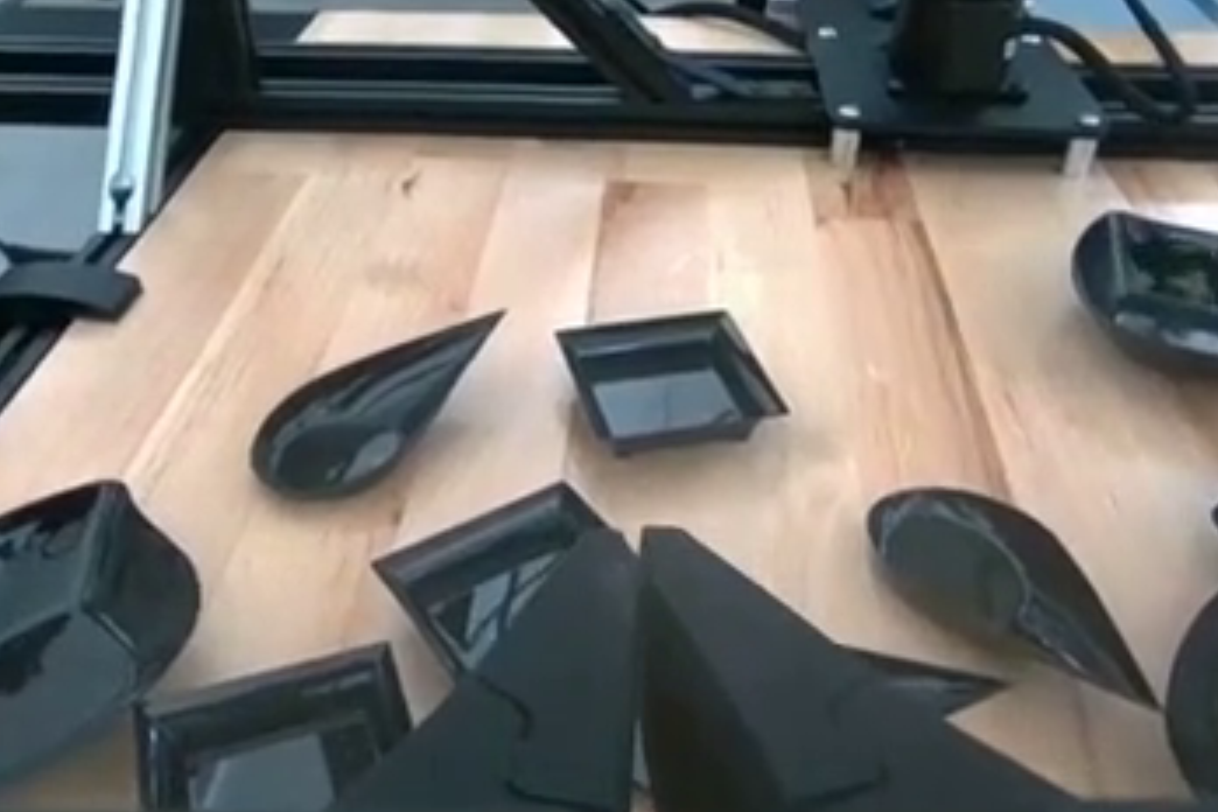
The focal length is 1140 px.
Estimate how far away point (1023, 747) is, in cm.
27.3
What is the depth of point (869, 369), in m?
0.399
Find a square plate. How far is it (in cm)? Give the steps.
Pixel: (264, 743)
Edges: (143, 781), (407, 712)
Span in the image = √((407 − 143)² + (781 − 712)²) = 273 px
Real span ≈ 6.2 cm
Depth = focal length × real span / span in the image = 1140 × 6.2 / 273 = 25.9 cm
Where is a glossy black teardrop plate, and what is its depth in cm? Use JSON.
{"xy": [341, 432], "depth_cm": 36.1}
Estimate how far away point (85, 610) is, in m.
0.286
